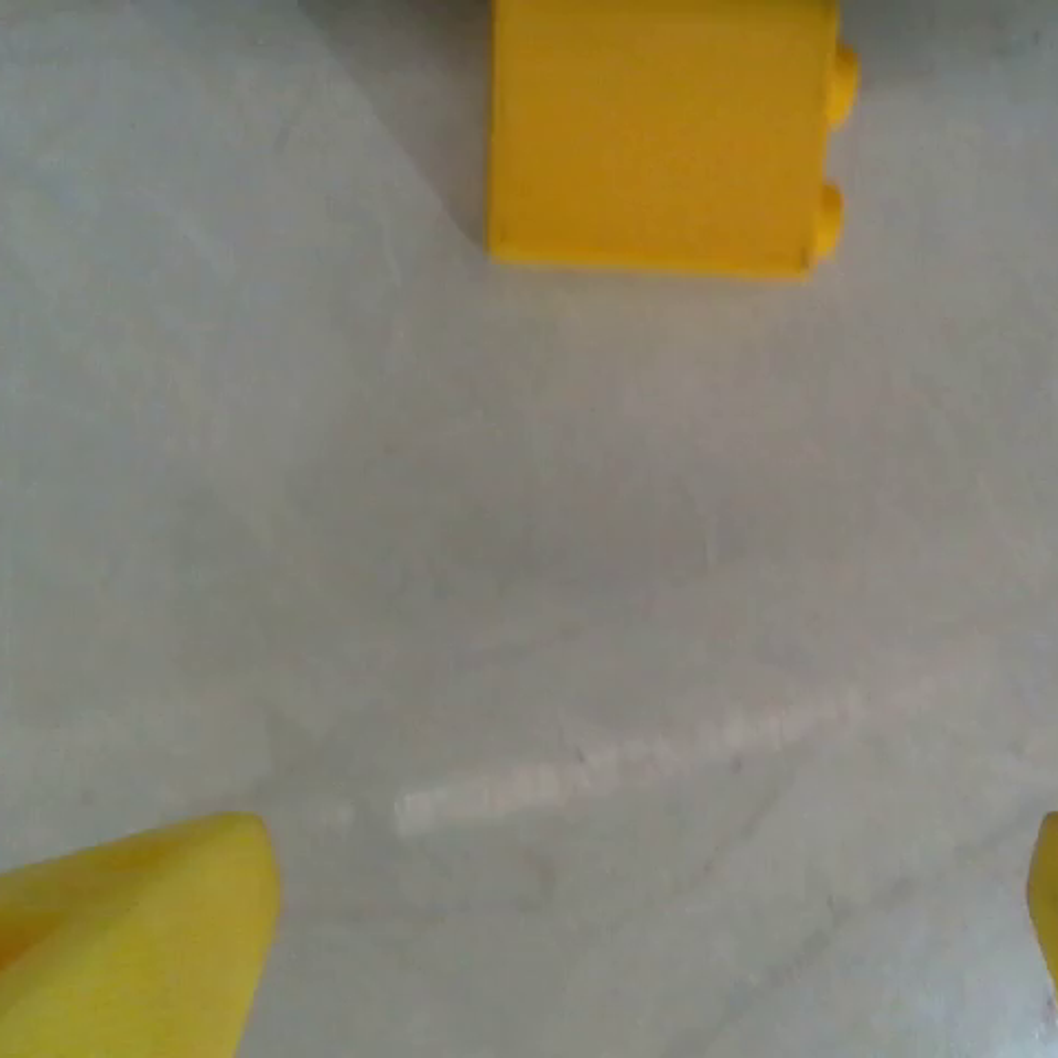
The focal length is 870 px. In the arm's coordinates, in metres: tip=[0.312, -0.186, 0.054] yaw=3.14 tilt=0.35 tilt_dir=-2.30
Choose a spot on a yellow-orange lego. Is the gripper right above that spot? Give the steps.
Yellow-orange lego: pixel (662, 126)
Going straight down, the gripper lands at: (592, 722)
Offset right in the picture: about 0.006 m
Offset up in the picture: about 0.078 m
Picture right, in the arm's axes = (cos(yaw), sin(yaw)) = (cos(3.14), sin(3.14)) = (-1.000, 0.002)
Picture up, in the arm's axes = (-sin(yaw), cos(yaw)) = (-0.002, -1.000)
Move = offset right * picture right + offset up * picture up = 0.006 * (-1.000, 0.002) + 0.078 * (-0.002, -1.000) = (-0.006, -0.078) m
Goal = tip + move = (0.312, -0.186) + (-0.006, -0.078) = (0.306, -0.264) m
Length of the move = sqrt((-0.006)^2 + (-0.078)^2) = 0.078 m
Lined up (within 0.02 m)? 0.078 >= 0.02, so no
